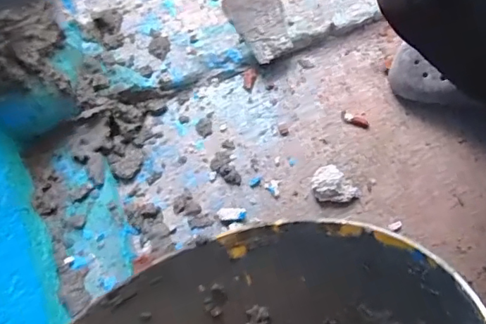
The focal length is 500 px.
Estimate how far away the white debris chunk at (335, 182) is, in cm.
63.2
